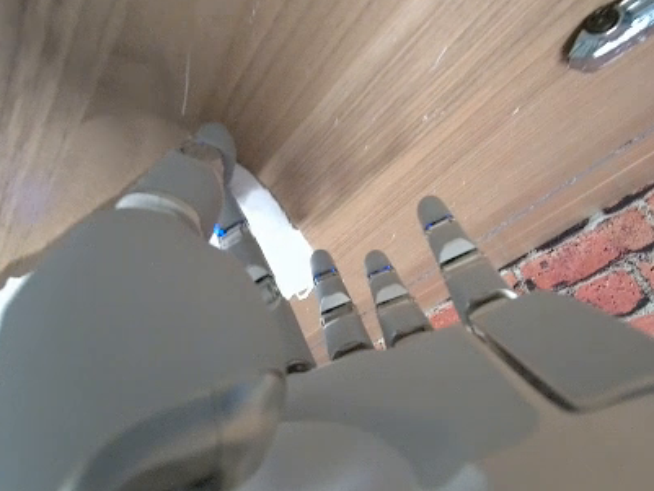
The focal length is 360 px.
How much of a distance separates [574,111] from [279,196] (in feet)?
0.709

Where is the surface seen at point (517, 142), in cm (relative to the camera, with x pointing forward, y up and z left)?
(27.2, 6.6, -13.2)

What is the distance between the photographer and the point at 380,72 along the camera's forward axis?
0.156 meters

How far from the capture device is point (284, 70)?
0.133 m

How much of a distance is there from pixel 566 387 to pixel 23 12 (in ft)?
0.448

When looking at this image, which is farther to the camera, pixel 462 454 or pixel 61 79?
pixel 61 79

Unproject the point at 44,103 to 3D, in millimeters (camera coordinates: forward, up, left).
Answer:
(103, 38, 84)

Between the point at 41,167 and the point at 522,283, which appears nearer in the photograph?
the point at 41,167

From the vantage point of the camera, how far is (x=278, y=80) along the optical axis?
5.32 inches

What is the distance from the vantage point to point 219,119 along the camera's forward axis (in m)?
0.137

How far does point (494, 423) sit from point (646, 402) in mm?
22

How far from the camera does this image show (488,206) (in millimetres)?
359

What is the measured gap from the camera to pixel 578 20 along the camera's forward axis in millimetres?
187

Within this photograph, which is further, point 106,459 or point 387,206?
point 387,206

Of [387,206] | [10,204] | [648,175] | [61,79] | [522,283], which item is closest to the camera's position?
[61,79]

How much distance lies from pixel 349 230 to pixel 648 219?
1.806ft

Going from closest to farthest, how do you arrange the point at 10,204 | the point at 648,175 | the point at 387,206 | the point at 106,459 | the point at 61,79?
the point at 106,459 < the point at 61,79 < the point at 10,204 < the point at 387,206 < the point at 648,175

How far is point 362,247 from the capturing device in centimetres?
31.1

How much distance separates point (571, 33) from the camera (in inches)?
7.62

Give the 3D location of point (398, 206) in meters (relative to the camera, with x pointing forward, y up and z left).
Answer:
(0.271, 0.026, -0.051)

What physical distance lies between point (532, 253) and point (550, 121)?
0.451m

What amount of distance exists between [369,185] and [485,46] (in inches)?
3.37

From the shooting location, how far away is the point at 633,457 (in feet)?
0.175
